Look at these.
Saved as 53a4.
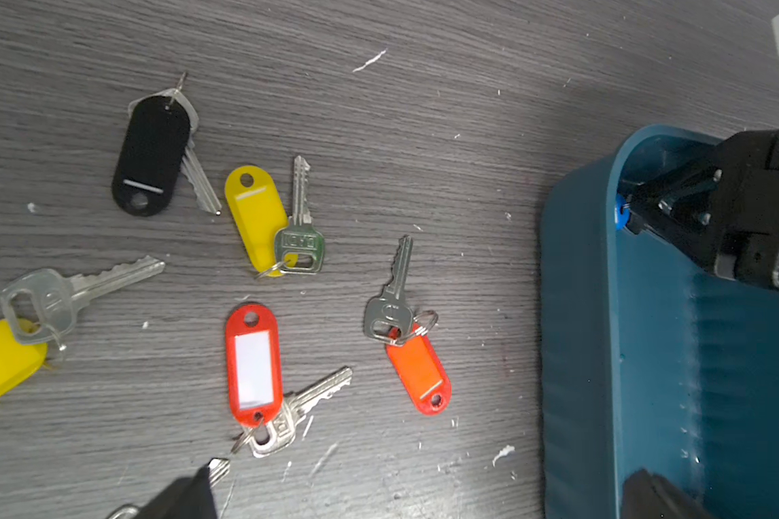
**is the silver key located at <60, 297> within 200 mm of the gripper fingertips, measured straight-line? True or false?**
True

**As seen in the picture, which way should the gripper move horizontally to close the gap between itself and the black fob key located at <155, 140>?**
left

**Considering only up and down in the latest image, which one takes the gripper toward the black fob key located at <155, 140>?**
up

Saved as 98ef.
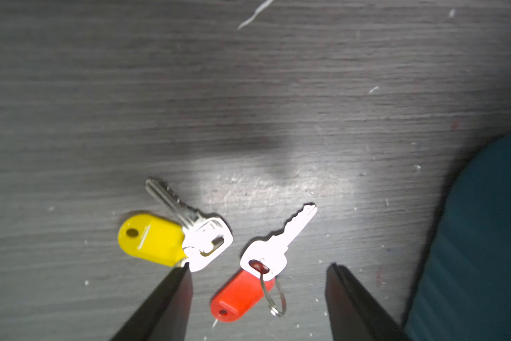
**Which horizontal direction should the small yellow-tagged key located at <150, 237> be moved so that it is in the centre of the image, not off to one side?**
right

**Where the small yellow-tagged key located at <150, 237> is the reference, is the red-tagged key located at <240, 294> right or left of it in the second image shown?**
right

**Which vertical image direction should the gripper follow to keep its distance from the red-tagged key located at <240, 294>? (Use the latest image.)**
up

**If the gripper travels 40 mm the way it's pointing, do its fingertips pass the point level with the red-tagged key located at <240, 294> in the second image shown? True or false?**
True

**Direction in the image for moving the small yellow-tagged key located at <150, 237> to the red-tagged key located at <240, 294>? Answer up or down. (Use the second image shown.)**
down

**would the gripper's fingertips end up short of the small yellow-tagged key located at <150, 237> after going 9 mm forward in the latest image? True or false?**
True

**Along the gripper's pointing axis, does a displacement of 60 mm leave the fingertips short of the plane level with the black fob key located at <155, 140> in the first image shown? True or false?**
True

